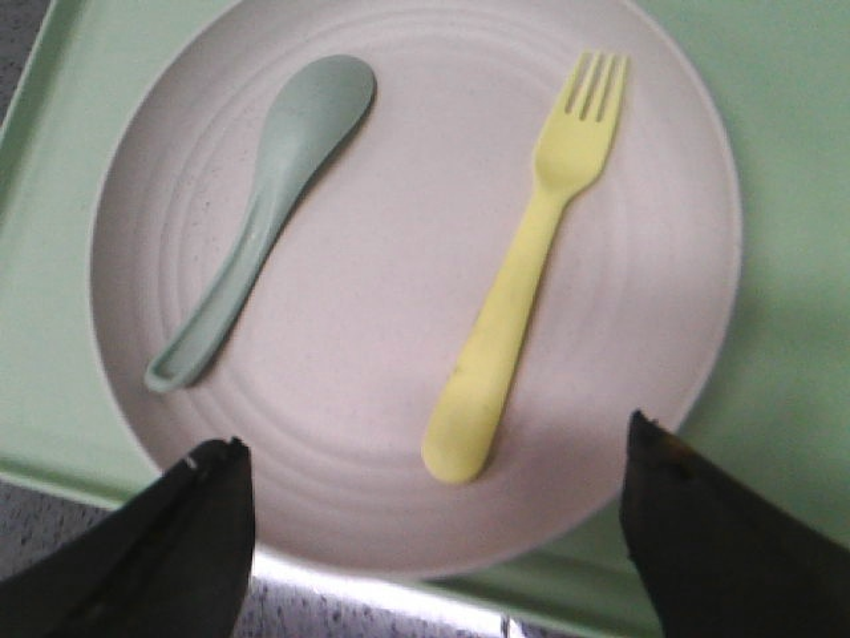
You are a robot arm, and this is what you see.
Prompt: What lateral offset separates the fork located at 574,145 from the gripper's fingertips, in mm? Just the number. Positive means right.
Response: 53

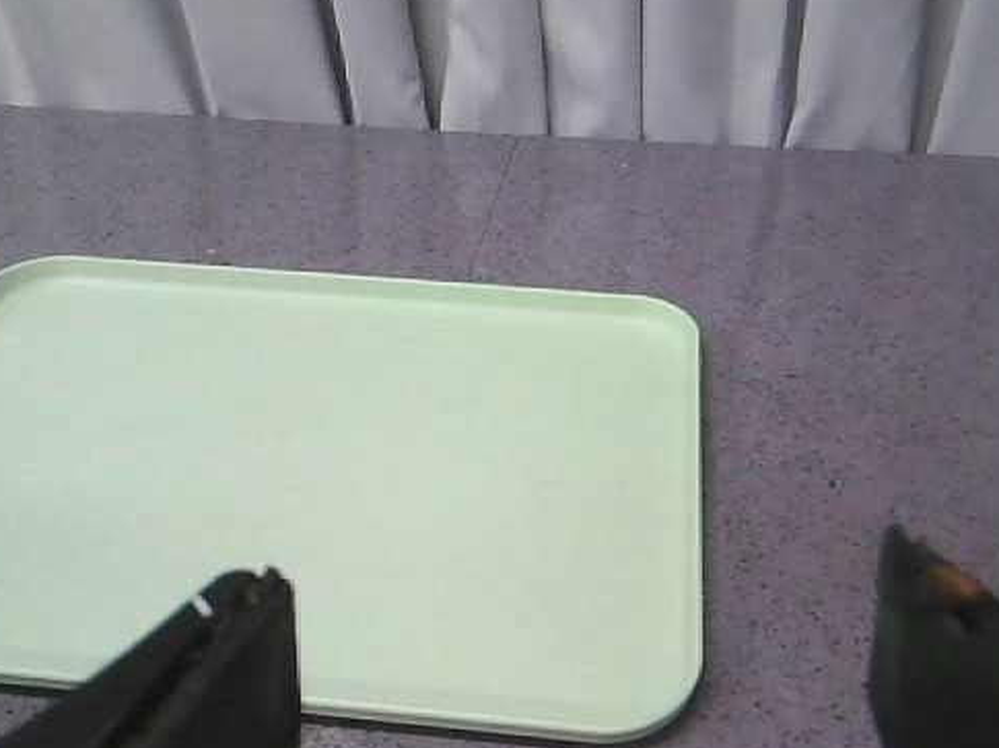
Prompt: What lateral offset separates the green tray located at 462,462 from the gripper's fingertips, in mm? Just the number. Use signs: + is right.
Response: -47

